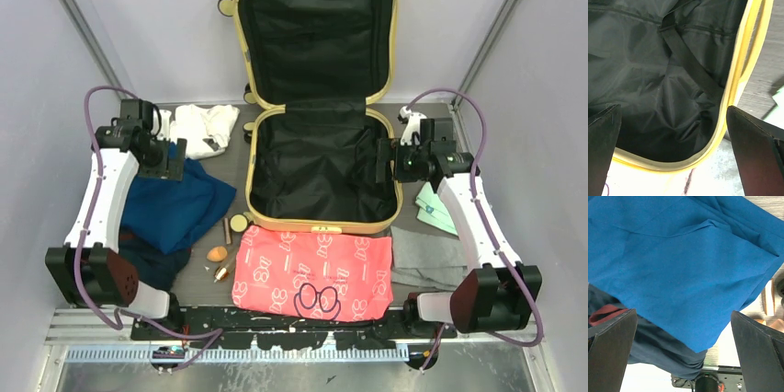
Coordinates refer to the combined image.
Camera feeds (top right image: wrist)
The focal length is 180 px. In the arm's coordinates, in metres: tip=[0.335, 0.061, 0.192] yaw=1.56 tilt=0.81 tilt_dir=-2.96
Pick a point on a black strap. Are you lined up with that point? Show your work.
Black strap: pixel (692, 63)
Where the gripper would land if lowered vertically: (692, 91)
Error right in the picture: about 0.002 m
Error up in the picture: about 0.044 m
Picture right, in the arm's axes = (cos(yaw), sin(yaw)) = (cos(1.56), sin(1.56)) = (0.011, 1.000)
Picture up, in the arm's axes = (-sin(yaw), cos(yaw)) = (-1.000, 0.011)
Move = error right * picture right + error up * picture up = 0.002 * (0.011, 1.000) + 0.044 * (-1.000, 0.011) = (-0.044, 0.002) m
Target = tip + move = (0.335, 0.061) + (-0.044, 0.002) = (0.291, 0.063) m
Length of the move = sqrt((-0.044)^2 + 0.002^2) = 0.044 m
Lined up (within 0.02 m)? 0.044 >= 0.02, so no
